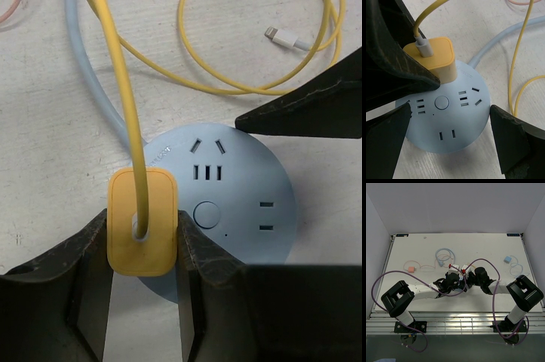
1. The yellow plug near <158, 253> and the loose white connector near <283, 38>: which one is nearer to the camera?
yellow plug
2. The point at <68, 109> and the point at <332, 80>: which one is nearer to the camera?
point at <332, 80>
3. The point at <176, 89> and the point at <119, 203>: which one is nearer to the camera?
point at <119, 203>
4. For this image, determine the depth of the point at <39, 215>. Report lengths in millimetres. Number only.
175
5. If I'm looking through this camera, how far away is the point at <25, 58>, in millimetres? Number only.
179
6. Give me the depth of the point at <245, 111>. Report lengths in millimetres. Number only.
199
